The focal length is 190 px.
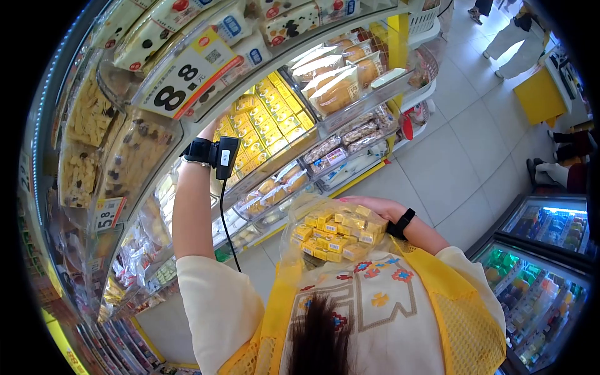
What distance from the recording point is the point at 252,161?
0.362 metres

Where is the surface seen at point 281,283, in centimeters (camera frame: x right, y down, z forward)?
(-4.7, 14.4, 29.4)

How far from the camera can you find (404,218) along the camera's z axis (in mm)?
375

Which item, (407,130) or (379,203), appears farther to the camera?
(407,130)

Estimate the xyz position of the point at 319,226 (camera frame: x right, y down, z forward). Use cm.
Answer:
(1.9, 6.0, 38.2)

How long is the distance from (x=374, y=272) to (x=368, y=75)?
0.383 m

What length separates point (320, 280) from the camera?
0.926 ft

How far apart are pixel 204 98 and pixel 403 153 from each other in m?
1.365

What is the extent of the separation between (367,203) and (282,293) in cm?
25.7

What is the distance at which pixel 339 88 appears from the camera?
26.4cm

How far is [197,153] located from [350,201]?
1.067ft

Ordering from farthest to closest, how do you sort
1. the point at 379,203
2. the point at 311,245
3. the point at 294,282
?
the point at 379,203
the point at 311,245
the point at 294,282

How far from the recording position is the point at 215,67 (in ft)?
0.427

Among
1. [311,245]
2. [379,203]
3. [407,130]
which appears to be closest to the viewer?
[311,245]

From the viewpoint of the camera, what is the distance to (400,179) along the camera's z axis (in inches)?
49.92

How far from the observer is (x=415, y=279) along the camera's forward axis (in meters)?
0.220

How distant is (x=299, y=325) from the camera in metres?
0.191

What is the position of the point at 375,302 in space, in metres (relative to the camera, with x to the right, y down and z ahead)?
(0.081, 0.133, 0.206)

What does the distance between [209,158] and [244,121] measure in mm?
143

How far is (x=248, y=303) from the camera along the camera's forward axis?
25.5 centimetres

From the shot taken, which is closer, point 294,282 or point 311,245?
point 294,282

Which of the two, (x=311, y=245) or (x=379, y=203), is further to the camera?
(x=379, y=203)

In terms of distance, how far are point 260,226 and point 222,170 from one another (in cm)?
59.5
